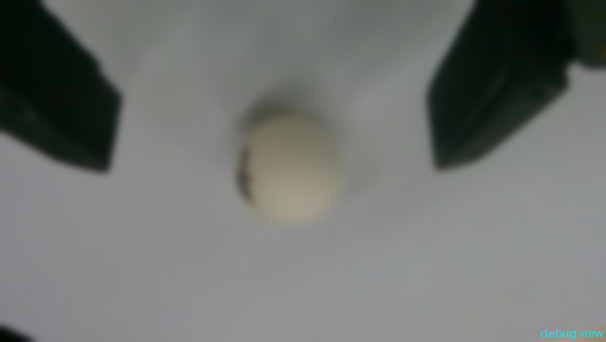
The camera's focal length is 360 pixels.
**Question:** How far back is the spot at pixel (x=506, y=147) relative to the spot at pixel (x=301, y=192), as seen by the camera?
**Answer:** 0.022 meters

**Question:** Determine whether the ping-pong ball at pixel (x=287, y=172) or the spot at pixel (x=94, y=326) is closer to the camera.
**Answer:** the ping-pong ball at pixel (x=287, y=172)

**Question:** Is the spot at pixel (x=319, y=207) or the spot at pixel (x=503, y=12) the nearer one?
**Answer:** the spot at pixel (x=503, y=12)

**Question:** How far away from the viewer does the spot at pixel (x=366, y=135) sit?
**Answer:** 0.144 meters

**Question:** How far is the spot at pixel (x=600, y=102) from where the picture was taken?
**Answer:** 0.125 meters

